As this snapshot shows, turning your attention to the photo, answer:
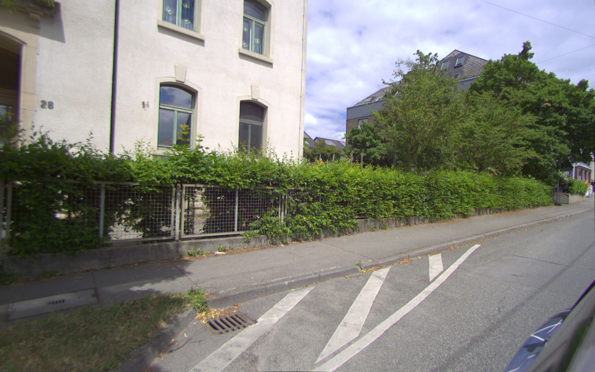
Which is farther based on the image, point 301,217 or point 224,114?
point 224,114

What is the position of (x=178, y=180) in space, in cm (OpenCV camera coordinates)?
(-214, -3, 570)

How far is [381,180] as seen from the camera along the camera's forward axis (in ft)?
29.5

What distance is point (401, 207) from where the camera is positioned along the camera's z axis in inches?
376

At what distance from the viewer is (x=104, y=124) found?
8.10 metres

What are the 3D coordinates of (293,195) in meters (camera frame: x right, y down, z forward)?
(0.00, 0.32, 8.12)

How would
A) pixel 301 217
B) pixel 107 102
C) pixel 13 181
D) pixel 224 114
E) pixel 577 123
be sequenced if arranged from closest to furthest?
1. pixel 13 181
2. pixel 301 217
3. pixel 107 102
4. pixel 224 114
5. pixel 577 123

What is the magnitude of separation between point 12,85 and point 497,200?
18219mm

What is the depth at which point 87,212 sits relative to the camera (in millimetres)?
4689

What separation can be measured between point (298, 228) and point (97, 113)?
19.6 ft

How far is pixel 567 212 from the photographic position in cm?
1491

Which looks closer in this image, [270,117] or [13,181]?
[13,181]

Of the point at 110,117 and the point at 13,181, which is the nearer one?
the point at 13,181

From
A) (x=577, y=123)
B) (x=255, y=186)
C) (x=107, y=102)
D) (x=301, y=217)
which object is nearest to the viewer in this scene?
(x=255, y=186)

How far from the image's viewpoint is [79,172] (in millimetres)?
4640

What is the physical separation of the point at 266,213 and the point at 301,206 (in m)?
0.89

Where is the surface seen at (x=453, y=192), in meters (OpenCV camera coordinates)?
(6.20, 0.40, 11.92)

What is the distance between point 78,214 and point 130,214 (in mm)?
729

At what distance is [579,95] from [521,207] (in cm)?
903

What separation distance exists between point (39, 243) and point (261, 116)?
8.59 meters

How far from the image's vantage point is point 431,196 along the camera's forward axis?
10783mm

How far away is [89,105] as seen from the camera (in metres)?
7.88

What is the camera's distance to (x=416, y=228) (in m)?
9.20
